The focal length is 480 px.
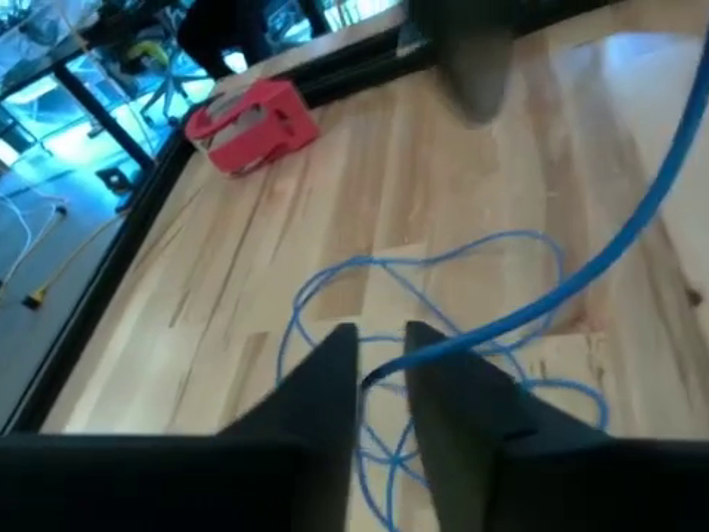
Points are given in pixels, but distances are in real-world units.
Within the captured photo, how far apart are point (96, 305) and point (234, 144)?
200mm

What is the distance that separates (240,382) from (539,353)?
0.599ft

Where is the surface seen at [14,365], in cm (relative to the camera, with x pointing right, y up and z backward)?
(-157.8, -46.2, -211.7)

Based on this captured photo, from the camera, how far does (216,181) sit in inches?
20.01

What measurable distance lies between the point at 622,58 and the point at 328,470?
1.288 feet

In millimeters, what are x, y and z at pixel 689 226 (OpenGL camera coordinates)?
(167, 20, -246)

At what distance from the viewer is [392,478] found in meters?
0.227

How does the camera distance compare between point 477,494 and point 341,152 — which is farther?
point 341,152

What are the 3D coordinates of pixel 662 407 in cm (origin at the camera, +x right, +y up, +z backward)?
(12.6, -5.8, -20.0)

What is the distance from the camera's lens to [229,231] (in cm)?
43.1

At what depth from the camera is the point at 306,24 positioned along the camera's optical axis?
8.265ft

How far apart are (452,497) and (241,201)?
1.350 ft

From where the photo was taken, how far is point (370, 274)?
12.61 inches

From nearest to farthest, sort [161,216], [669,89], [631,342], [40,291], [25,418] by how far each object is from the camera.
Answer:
[631,342]
[669,89]
[25,418]
[161,216]
[40,291]

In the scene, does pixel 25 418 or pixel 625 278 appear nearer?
pixel 625 278

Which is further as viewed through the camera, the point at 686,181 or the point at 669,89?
the point at 669,89

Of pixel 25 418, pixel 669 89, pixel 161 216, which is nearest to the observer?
pixel 669 89

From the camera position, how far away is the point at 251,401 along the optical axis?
0.963 feet

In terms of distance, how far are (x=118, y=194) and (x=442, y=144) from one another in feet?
9.698

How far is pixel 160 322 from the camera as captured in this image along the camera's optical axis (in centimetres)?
38.8

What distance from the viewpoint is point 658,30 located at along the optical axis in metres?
0.352

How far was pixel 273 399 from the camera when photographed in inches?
2.78

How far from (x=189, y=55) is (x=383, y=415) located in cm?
276.0
